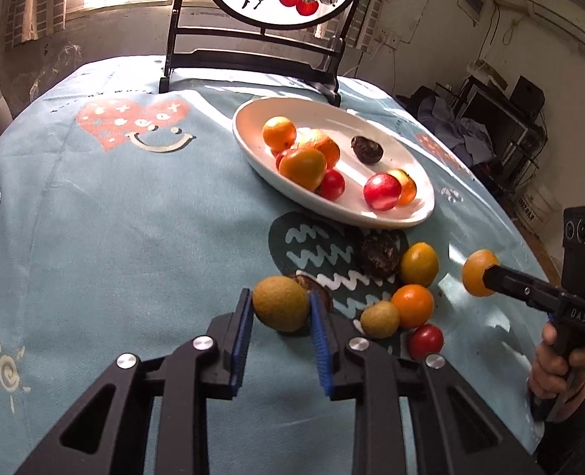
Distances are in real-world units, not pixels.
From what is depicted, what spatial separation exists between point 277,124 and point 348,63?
1.088m

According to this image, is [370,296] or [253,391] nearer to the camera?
[253,391]

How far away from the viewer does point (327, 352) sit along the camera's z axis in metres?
0.079

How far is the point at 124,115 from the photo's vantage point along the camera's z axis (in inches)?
9.75

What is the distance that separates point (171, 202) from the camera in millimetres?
194

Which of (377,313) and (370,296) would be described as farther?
(370,296)

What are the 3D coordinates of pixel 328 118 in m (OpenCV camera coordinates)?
(0.059, -0.186, 0.368)

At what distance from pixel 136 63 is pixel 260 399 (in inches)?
25.87

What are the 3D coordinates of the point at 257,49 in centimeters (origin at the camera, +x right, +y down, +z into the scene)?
(-14.0, -81.7, 88.7)

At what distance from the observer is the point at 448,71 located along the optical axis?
1136 millimetres

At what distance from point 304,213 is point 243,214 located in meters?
0.056

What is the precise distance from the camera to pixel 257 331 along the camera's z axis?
0.505 ft

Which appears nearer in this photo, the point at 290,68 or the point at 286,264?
the point at 286,264

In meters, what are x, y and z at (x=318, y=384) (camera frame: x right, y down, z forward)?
(0.017, 0.093, 0.142)

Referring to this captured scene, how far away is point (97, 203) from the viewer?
165 millimetres

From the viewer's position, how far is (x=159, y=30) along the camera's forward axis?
2.167 feet

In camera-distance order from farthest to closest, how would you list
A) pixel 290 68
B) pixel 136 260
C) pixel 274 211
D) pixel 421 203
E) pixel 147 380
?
1. pixel 290 68
2. pixel 421 203
3. pixel 274 211
4. pixel 136 260
5. pixel 147 380

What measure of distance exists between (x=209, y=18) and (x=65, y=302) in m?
1.110

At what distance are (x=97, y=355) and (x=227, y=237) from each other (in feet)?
0.423

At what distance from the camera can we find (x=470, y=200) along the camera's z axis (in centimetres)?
37.4

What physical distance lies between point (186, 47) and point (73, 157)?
3.058ft

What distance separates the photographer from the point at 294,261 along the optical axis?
0.201m

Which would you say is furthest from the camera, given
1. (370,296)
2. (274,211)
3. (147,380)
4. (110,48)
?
(110,48)
